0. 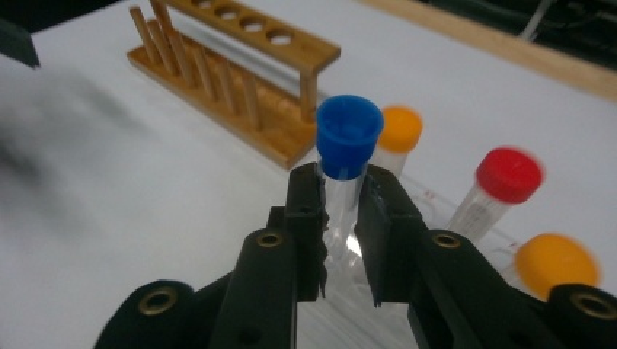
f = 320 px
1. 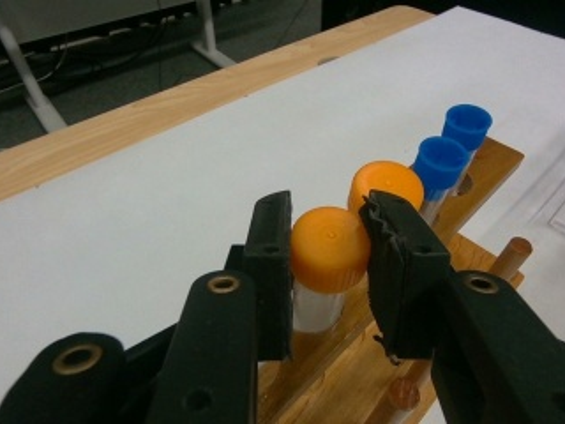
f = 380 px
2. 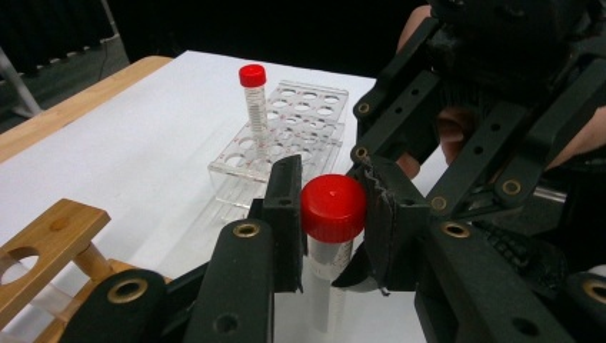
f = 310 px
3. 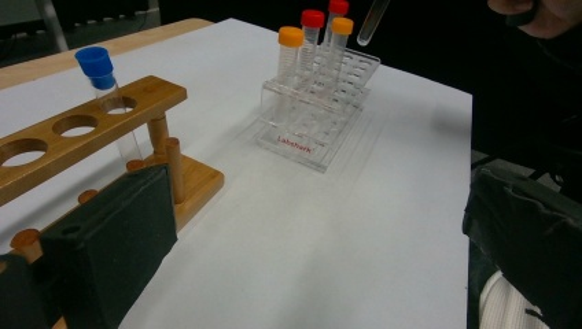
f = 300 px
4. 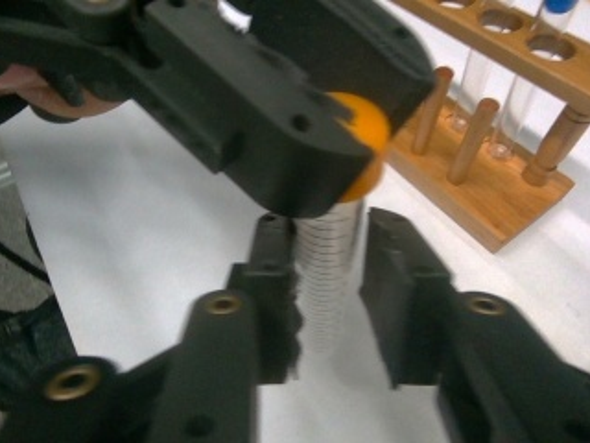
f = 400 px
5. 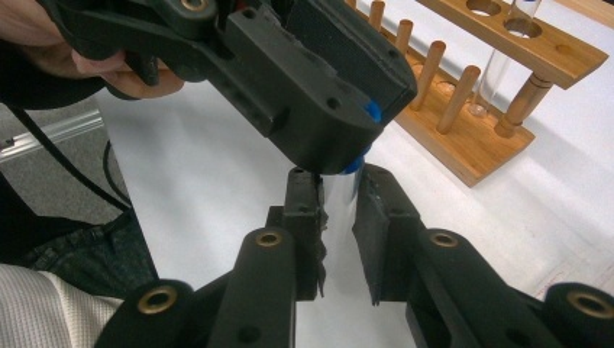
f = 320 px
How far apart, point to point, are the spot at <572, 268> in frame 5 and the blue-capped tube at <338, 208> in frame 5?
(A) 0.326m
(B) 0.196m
B
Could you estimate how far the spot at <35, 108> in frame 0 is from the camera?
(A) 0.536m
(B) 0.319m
B
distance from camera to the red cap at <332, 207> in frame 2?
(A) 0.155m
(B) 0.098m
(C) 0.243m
B
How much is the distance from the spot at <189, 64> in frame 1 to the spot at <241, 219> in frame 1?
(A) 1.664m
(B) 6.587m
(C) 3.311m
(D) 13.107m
A
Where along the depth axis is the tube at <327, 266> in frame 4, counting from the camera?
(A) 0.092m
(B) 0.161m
A
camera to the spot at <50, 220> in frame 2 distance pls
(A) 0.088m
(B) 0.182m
B
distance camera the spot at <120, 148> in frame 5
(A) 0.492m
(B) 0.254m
B
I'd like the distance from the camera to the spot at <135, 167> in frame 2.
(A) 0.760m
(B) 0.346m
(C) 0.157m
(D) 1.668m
B
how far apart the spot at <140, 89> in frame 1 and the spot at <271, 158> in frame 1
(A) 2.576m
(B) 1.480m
B
